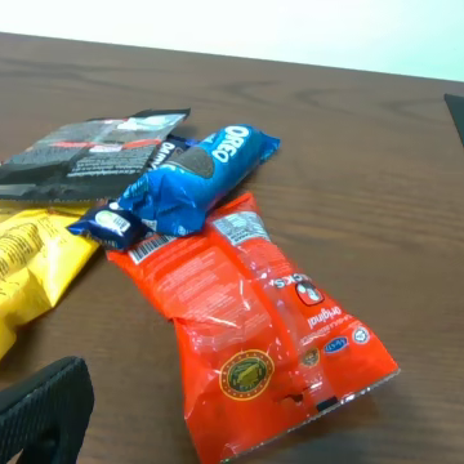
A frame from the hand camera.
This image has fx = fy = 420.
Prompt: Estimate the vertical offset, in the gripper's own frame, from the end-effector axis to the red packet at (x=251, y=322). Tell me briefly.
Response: Go 2.7 inches down.

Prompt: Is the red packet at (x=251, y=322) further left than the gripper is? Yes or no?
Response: yes

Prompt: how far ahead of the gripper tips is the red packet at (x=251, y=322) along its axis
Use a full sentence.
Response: The forward distance from the fingertips along the gripper's axis to the red packet at (x=251, y=322) is 4.2 inches.

